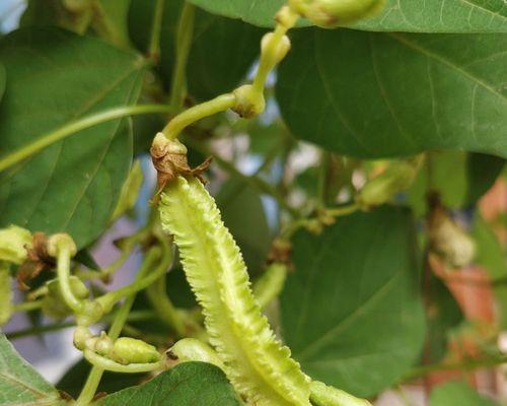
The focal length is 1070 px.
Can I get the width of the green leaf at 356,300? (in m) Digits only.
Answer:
0.06
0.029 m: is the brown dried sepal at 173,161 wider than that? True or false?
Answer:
False
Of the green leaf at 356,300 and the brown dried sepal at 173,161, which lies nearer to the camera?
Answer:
brown dried sepal
